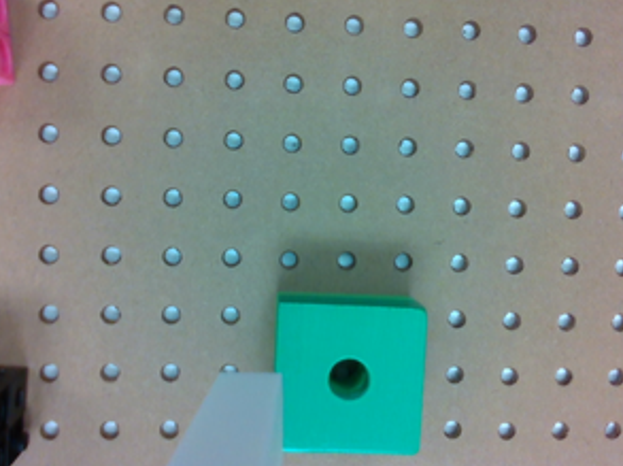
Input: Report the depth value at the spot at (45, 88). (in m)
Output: About 0.27 meters from the camera.
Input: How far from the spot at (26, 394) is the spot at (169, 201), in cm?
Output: ~10 centimeters
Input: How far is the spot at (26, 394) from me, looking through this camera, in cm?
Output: 28 centimeters.
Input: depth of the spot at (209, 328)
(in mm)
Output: The spot at (209, 328) sits about 286 millimeters away.
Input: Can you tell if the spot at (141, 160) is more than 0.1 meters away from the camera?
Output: yes
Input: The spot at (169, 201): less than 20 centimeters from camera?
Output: no
